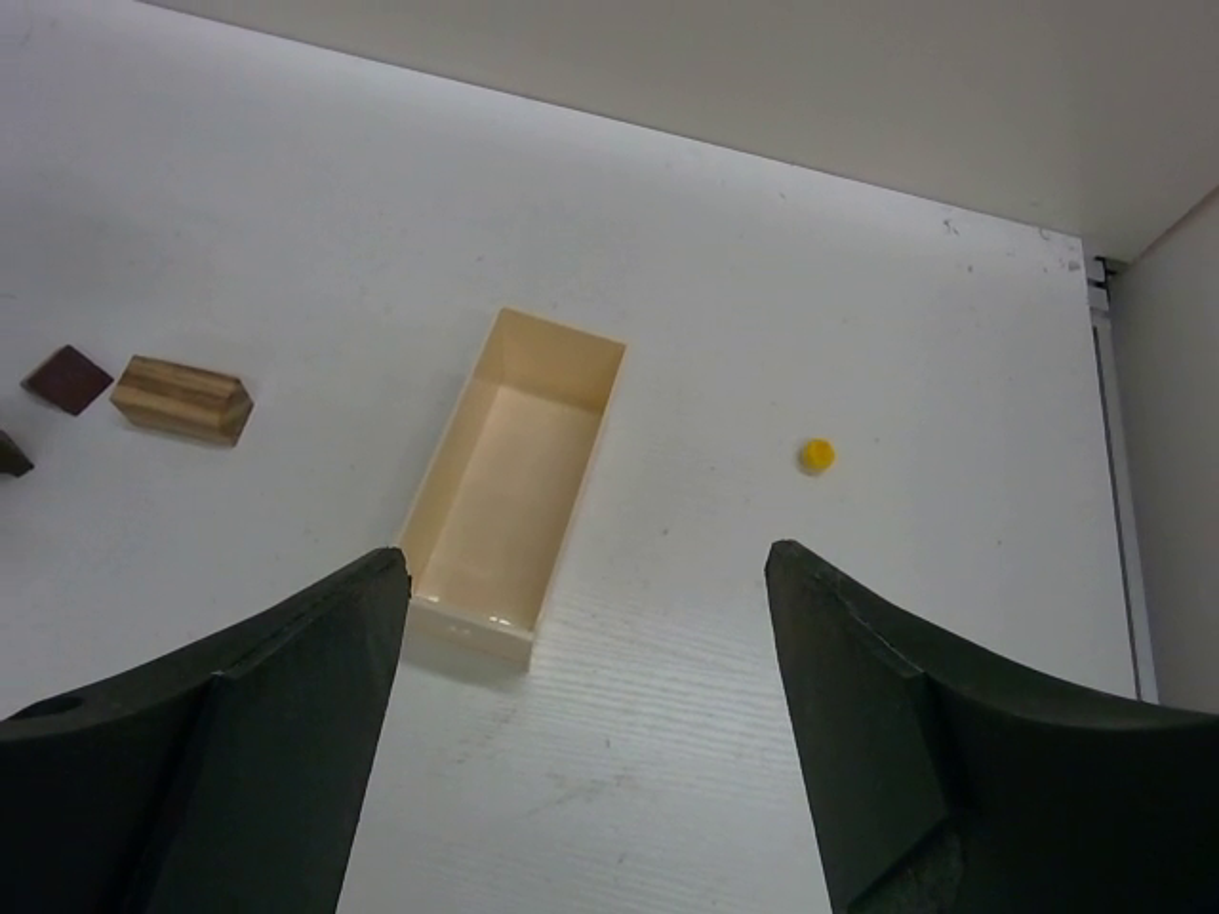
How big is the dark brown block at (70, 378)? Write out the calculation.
True size ~ 3.1 cm
Endpoints: (48, 401), (90, 359)
Size in pixels = sqrt((90 - 48)**2 + (401 - 359)**2) = 59 px
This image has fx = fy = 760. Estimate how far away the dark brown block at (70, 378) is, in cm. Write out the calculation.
Depth = focal length * true size / size in pixels = 760 * 3.1 / 59 = 39.9 cm
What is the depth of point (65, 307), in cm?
44.4
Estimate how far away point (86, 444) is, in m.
0.411
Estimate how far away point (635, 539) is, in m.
0.428
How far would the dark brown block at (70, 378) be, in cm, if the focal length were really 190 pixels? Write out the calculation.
Depth = focal length * true size / size in pixels = 190 * 3.1 / 59 = 10.0 cm
